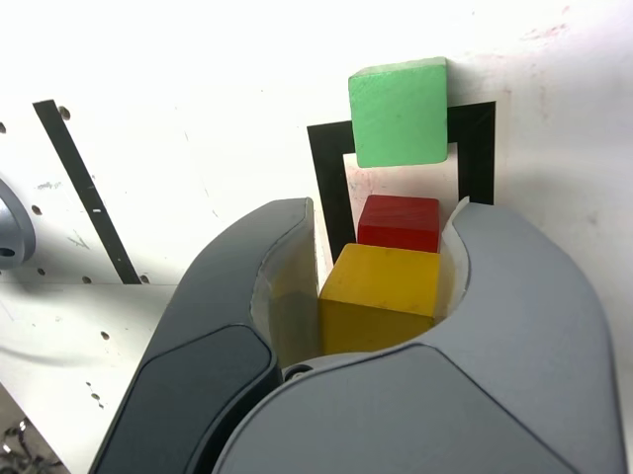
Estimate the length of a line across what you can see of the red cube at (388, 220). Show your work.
Actual size ~ 3.9 cm
Edge pixels: (360, 217), (439, 226)
Apparent size = sqrt((439 - 360)**2 + (226 - 217)**2) = 80 px
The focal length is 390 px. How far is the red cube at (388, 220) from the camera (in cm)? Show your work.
Distance from the camera = focal length * actual size / apparent size = 390 * 3.9 / 80 = 19.0 cm
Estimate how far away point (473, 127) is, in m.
0.20
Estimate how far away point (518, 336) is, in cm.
6.3
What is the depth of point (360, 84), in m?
0.16
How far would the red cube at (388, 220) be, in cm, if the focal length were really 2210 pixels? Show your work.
Distance from the camera = focal length * actual size / apparent size = 2210 * 3.9 / 80 = 107.7 cm
